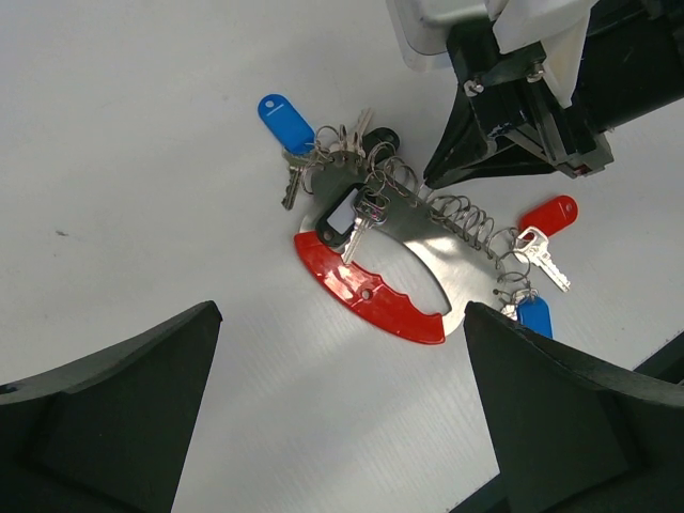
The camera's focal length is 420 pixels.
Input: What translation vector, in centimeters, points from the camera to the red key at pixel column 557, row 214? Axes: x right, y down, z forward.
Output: (15.8, -3.8, 29.1)
